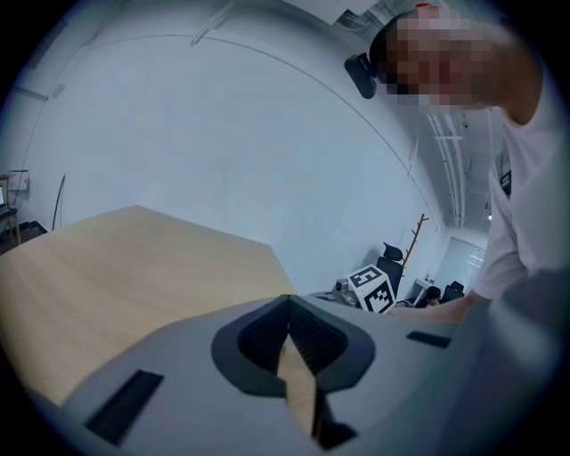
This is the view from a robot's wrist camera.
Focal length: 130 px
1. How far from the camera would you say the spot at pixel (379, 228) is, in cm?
132.0 cm.
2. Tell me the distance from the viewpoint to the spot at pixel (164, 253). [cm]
39.0 cm.
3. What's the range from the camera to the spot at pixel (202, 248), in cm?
55.1 cm.
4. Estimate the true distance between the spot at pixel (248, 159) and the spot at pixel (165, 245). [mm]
658 mm.
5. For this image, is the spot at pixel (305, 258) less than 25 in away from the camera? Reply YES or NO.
NO.
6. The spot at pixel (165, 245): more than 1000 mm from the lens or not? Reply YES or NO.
NO.
